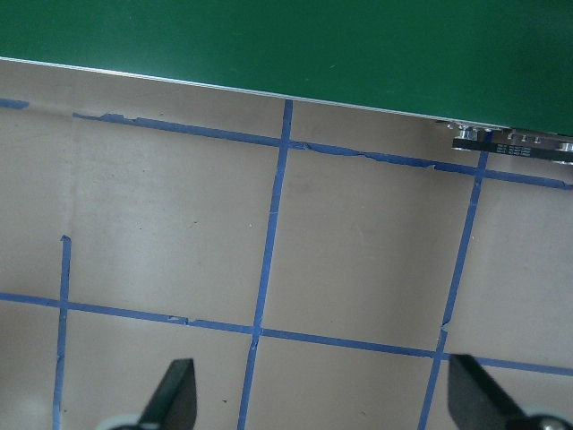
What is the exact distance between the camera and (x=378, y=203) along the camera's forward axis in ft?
1.667

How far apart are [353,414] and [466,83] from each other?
17.06 inches

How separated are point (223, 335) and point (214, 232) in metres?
0.137

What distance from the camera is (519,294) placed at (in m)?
0.529

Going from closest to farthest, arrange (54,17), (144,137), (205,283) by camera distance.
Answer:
1. (54,17)
2. (144,137)
3. (205,283)

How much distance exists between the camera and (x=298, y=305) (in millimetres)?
531

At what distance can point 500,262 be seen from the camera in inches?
20.56

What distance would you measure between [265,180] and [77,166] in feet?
0.740

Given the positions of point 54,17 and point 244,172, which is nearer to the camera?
point 54,17

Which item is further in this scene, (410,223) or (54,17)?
(410,223)

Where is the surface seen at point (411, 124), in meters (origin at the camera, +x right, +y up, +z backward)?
(0.145, 0.107, -0.491)

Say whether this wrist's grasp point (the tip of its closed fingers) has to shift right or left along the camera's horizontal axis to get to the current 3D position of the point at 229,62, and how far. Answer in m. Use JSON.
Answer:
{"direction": "left", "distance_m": 0.069}

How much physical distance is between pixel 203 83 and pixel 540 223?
0.431 m

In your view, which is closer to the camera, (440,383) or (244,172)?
(244,172)

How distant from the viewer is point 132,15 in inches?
15.81

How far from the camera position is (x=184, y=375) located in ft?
0.433

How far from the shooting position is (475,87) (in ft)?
1.352

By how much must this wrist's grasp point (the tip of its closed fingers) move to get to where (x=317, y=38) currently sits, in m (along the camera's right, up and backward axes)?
(0.016, 0.229, -0.245)

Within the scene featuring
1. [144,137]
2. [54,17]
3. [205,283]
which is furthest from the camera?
[205,283]

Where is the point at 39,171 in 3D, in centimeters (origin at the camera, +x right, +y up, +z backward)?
(-29.9, 5.2, -49.9)

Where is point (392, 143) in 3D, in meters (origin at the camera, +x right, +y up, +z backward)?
(0.124, 0.085, -0.495)

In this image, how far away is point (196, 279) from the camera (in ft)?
1.721

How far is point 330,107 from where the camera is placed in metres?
0.487

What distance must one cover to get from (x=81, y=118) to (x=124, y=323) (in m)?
0.259

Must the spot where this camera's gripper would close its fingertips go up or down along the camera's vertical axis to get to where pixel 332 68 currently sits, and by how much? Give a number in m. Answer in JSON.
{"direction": "up", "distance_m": 0.201}

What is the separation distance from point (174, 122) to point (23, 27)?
16.8cm

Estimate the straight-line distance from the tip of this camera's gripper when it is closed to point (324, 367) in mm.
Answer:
414
